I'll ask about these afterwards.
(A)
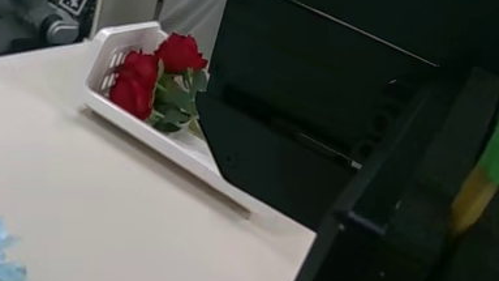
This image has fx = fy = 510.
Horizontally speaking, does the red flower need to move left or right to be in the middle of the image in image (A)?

Right

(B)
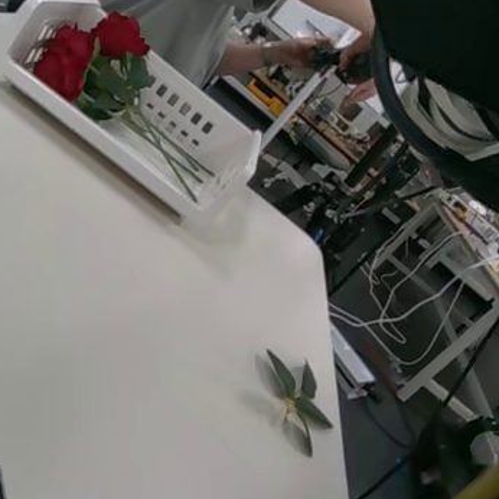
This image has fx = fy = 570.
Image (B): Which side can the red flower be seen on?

Left

